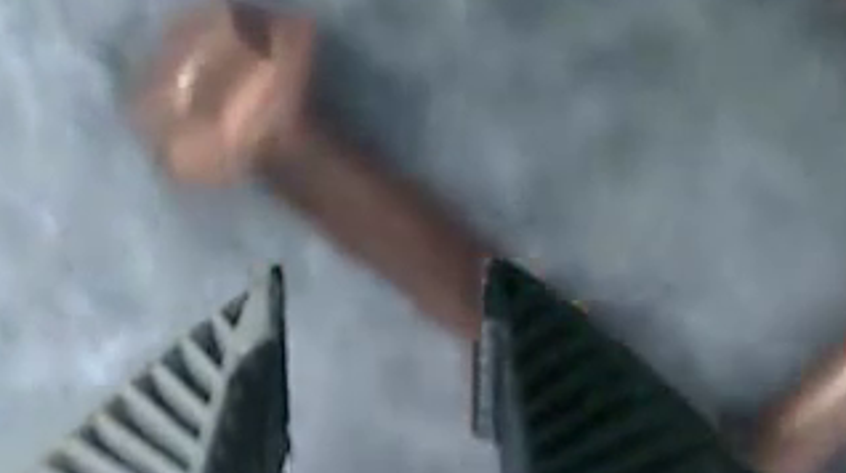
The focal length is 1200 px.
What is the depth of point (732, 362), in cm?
13.3
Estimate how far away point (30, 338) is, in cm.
13.6
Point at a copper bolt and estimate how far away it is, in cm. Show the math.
Location: (288, 155)
Opposite edges: (158, 51), (480, 234)
Apparent size = sqrt((480 - 158)**2 + (234 - 51)**2) = 370 px
Real size ~ 3.8 cm
Distance from the camera = focal length * real size / apparent size = 1200 * 3.8 / 370 = 12.3 cm
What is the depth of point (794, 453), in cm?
13.6
